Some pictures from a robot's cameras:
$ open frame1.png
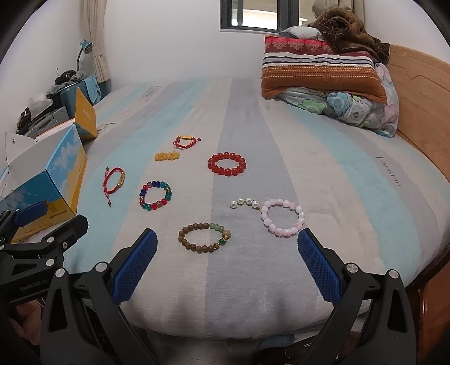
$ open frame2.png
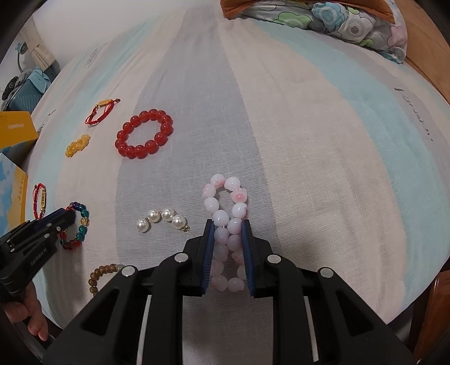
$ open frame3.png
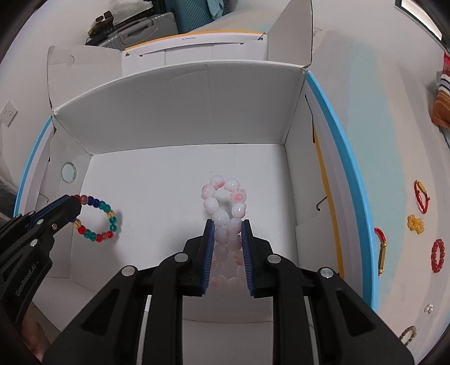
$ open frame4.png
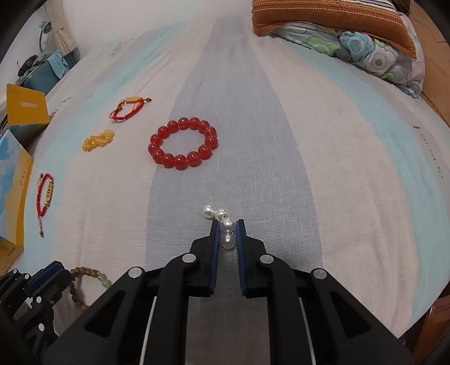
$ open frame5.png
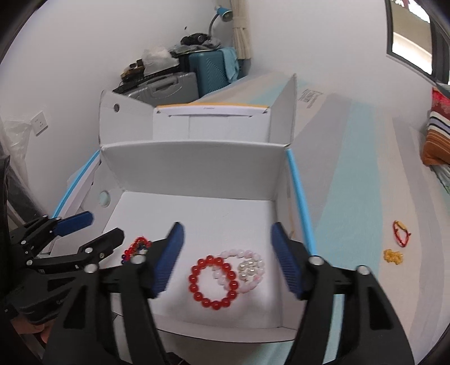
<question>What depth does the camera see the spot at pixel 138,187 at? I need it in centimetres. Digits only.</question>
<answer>31.9</answer>
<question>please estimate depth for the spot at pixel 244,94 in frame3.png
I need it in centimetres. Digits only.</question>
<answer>15.7</answer>
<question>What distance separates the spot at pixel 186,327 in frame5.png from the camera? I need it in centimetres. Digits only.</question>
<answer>16.4</answer>
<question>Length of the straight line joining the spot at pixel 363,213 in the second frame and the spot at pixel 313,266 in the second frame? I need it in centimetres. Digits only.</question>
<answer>7.0</answer>
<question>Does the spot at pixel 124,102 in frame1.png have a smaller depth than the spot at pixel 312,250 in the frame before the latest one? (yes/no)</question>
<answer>No</answer>
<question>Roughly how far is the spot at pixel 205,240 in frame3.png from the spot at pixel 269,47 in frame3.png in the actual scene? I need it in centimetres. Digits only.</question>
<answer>36.6</answer>
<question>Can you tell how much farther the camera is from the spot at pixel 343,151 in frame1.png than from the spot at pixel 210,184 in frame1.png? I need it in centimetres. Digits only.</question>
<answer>11.7</answer>
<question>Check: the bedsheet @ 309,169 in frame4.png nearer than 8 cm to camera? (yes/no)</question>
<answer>No</answer>
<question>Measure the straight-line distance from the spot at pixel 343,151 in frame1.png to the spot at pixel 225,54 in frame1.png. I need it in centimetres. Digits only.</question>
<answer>107.0</answer>
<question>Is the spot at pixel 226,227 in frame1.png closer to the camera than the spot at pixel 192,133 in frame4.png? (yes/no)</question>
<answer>No</answer>
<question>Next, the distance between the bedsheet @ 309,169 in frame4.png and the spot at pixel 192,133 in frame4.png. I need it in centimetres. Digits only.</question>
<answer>13.3</answer>
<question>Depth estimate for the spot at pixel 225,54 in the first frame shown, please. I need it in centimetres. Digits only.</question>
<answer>98.9</answer>
